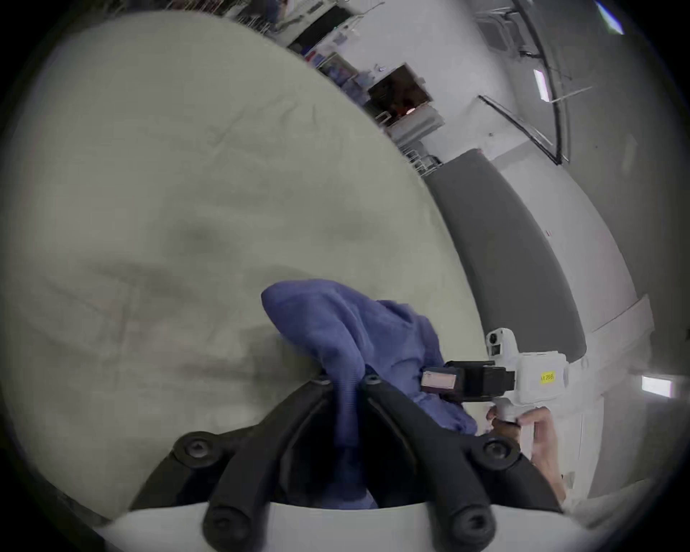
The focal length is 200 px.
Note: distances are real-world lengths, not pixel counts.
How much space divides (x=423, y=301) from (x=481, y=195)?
42.86 inches

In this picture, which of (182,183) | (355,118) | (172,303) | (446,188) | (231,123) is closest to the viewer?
(172,303)

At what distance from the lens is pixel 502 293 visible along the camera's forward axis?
809 millimetres

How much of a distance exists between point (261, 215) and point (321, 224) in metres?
0.078

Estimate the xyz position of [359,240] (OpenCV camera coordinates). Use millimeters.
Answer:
(19, -49, 279)

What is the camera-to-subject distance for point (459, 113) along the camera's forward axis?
5.030m

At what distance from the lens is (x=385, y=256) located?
0.321m

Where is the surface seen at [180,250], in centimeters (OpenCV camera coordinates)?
(-10.9, -1.7, 10.7)

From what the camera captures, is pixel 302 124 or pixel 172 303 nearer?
pixel 172 303

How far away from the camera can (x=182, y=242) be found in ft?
0.358

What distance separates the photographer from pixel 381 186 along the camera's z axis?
0.466 metres

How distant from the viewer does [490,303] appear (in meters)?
0.843

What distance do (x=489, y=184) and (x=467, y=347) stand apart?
3.466 ft

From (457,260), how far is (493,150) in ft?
26.511

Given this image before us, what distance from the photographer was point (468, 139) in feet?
19.491

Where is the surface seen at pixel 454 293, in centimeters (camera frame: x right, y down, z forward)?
(36.0, 5.5, 61.5)

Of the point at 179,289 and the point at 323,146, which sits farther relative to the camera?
the point at 323,146

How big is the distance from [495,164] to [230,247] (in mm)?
8860

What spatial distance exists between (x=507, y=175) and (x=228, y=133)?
8.984 metres

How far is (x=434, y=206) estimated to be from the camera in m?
1.104

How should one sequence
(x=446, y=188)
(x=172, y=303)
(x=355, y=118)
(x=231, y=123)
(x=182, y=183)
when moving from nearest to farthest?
(x=172, y=303) → (x=182, y=183) → (x=231, y=123) → (x=355, y=118) → (x=446, y=188)

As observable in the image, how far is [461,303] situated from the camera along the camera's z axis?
0.660 meters

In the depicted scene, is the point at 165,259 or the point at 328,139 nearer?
the point at 165,259
